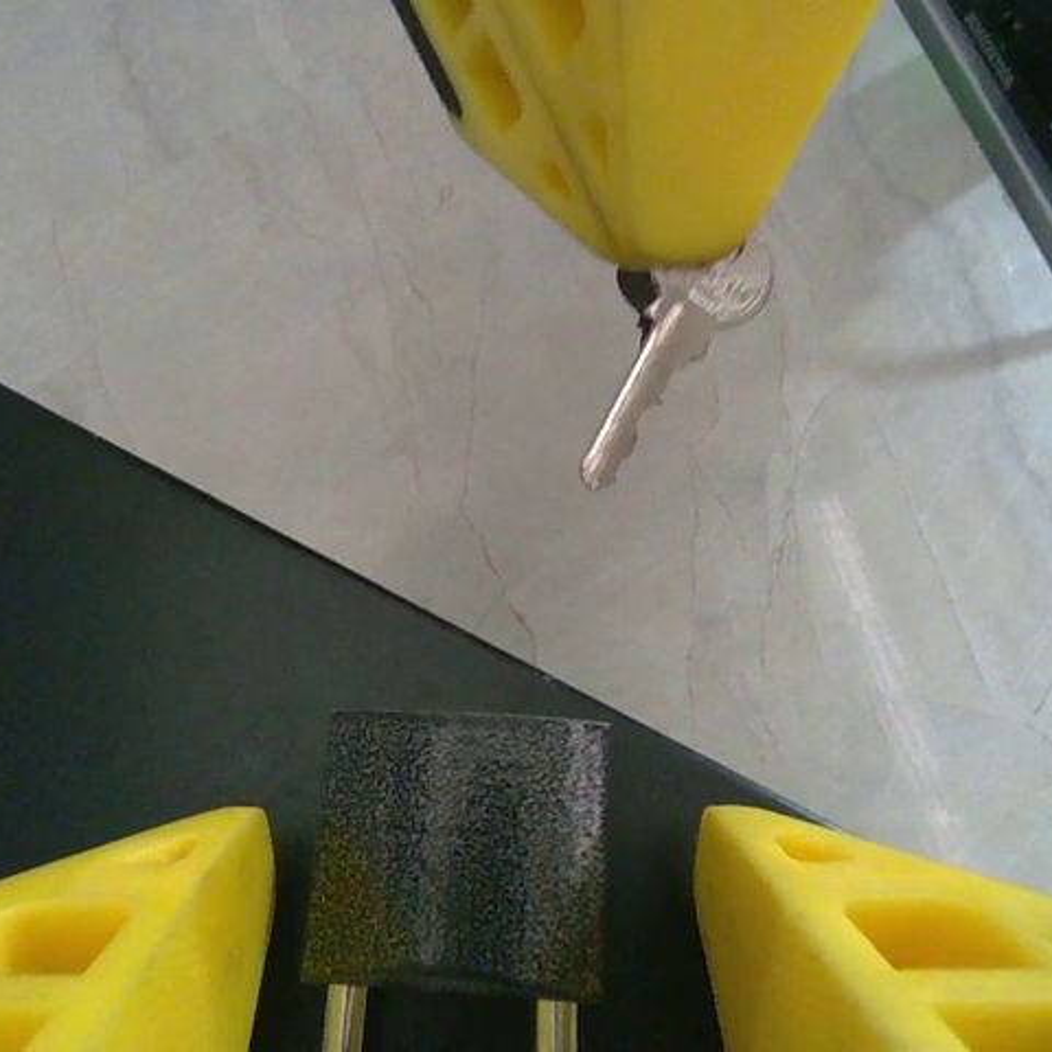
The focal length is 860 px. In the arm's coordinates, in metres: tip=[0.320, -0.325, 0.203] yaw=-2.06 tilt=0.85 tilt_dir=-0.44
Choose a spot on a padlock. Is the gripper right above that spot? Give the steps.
Padlock: pixel (459, 842)
Where the gripper would land: (485, 854)
Offset right in the picture: about -0.003 m
Offset up in the picture: about 0.001 m
Picture right, in the arm's axes = (cos(yaw), sin(yaw)) = (cos(-2.06), sin(-2.06)) = (-0.470, -0.883)
Picture up, in the arm's axes = (-sin(yaw), cos(yaw)) = (0.883, -0.470)
Move = offset right * picture right + offset up * picture up = -0.003 * (-0.470, -0.883) + 0.001 * (0.883, -0.470) = (0.002, 0.002) m
New position = tip + move = (0.320, -0.325) + (0.002, 0.002) = (0.322, -0.323) m
Distance to move = sqrt(0.002^2 + 0.002^2) = 0.003 m
Lined up (within 0.02 m)? 0.003 < 0.02, so yes
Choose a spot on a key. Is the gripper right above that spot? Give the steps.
Key: pixel (667, 353)
Where the gripper would land: (485, 854)
Offset right in the picture: about 0.023 m
Offset up in the picture: about 0.053 m
Picture right, in the arm's axes = (cos(yaw), sin(yaw)) = (cos(-2.06), sin(-2.06)) = (-0.470, -0.883)
Picture up, in the arm's axes = (-sin(yaw), cos(yaw)) = (0.883, -0.470)
Move = offset right * picture right + offset up * picture up = 0.023 * (-0.470, -0.883) + 0.053 * (0.883, -0.470) = (0.036, -0.045) m
New position = tip + move = (0.320, -0.325) + (0.036, -0.045) = (0.356, -0.370) m
Distance to move = sqrt(0.036^2 + (-0.045)^2) = 0.058 m
Lined up (within 0.02 m)? 0.058 >= 0.02, so no
